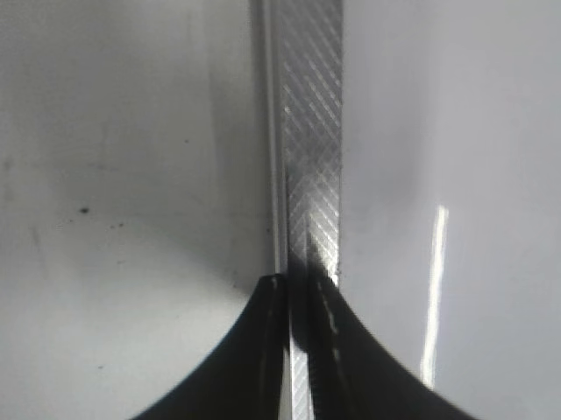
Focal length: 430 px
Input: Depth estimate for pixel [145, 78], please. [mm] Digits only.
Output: 115
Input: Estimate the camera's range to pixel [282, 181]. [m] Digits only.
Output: 0.112
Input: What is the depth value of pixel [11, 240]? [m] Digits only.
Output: 0.119
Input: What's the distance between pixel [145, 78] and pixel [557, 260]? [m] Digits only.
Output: 0.162
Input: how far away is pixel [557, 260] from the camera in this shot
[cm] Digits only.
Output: 16.7
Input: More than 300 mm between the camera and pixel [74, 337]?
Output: no
